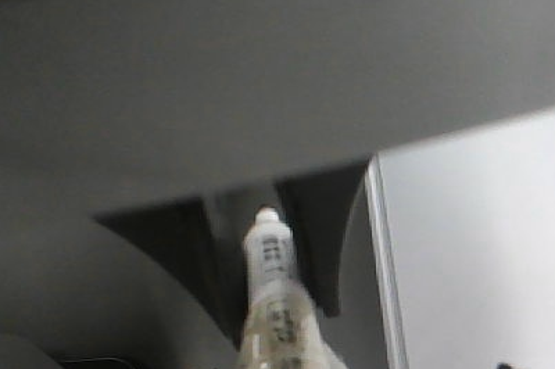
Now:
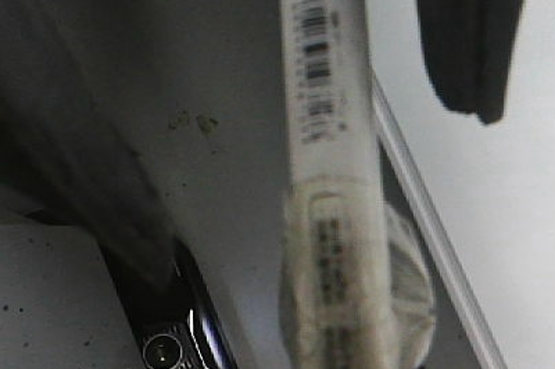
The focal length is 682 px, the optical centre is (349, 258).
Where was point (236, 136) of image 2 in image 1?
hidden
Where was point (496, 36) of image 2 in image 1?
moved
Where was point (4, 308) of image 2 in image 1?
out of view
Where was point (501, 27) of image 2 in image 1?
moved
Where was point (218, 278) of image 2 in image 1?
out of view
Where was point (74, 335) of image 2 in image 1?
out of view
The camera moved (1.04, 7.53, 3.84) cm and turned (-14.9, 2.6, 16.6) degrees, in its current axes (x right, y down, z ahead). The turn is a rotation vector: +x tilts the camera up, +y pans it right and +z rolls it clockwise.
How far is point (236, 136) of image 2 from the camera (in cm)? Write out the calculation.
Same point in image 1: hidden, so can't triangulate
Depth ≈ 111.1 cm
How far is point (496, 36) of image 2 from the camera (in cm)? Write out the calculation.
Same point in image 1: it moved, so can't triangulate
Depth ≈ 11.7 cm
